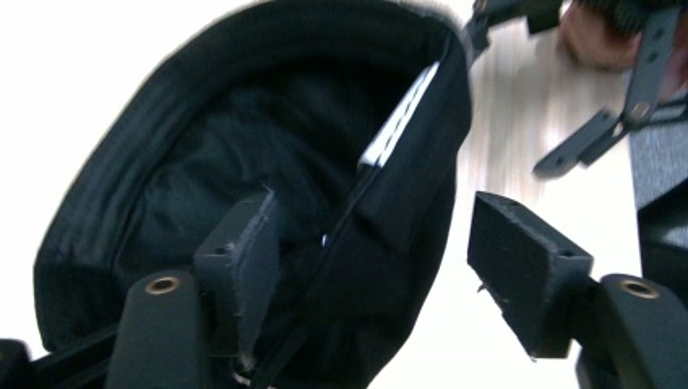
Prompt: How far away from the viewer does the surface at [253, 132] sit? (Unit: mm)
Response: 214 mm.

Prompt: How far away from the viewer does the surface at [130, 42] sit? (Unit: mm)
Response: 257 mm.

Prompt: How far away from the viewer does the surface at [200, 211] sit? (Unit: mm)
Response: 205 mm.

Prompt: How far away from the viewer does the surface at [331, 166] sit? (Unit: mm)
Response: 215 mm.

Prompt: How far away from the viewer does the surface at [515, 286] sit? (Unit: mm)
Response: 80 mm.

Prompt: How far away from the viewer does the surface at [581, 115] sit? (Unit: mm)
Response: 242 mm.

